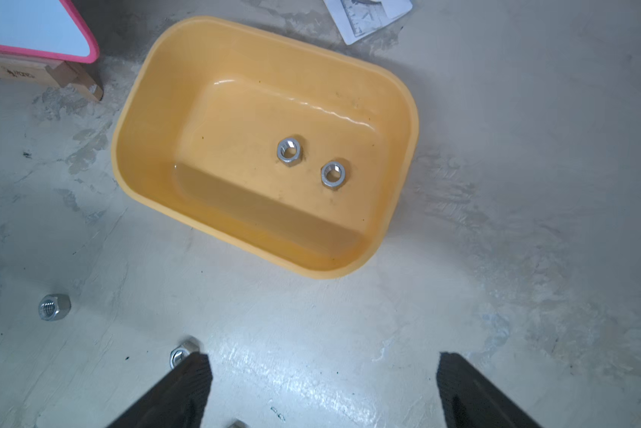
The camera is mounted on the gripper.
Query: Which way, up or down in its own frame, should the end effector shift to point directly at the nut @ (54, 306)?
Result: down
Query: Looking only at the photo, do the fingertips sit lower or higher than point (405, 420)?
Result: higher
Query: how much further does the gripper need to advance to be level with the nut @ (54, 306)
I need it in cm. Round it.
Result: 14 cm
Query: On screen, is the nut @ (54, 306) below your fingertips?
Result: no
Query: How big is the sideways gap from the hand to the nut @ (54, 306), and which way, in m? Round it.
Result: 0.29 m to the left
